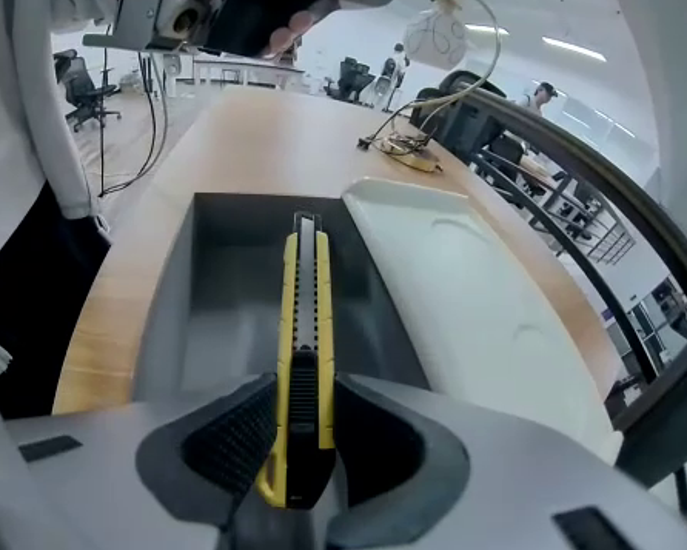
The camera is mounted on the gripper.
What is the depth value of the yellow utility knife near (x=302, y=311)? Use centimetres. 11.5
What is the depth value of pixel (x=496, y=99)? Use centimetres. 63.2
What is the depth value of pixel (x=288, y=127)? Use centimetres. 45.4
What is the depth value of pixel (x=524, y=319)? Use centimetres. 13.4
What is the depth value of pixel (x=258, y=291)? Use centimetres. 17.2
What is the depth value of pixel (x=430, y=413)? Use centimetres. 7.2
